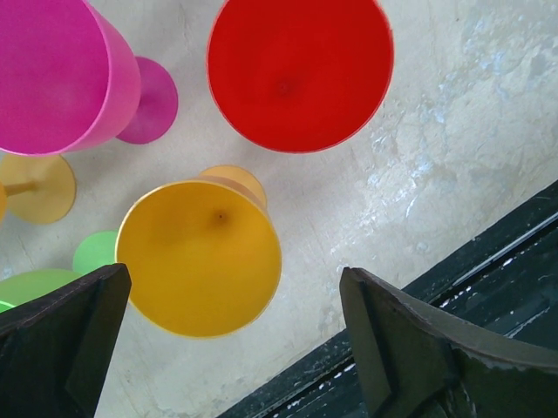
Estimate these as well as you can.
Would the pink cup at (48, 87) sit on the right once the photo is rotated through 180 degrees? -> Yes
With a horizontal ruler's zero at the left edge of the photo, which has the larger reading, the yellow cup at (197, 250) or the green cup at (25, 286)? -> The yellow cup
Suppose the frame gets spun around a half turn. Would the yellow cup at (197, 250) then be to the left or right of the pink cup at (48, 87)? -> Left
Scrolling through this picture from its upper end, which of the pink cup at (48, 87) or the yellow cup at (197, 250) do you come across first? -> The pink cup
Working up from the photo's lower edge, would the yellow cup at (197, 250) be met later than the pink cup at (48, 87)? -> No
